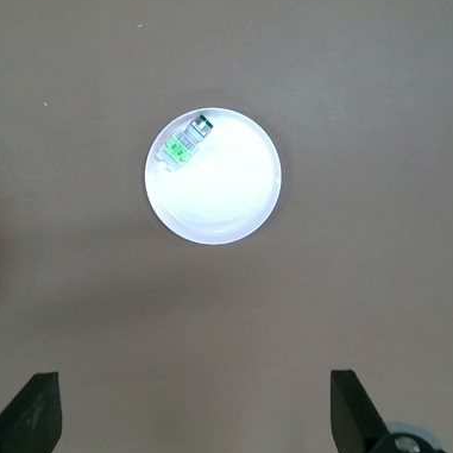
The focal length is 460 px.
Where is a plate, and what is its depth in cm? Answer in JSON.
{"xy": [216, 199], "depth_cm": 64.2}
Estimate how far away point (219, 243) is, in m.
0.638
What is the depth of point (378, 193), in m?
0.641
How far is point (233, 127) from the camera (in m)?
0.627
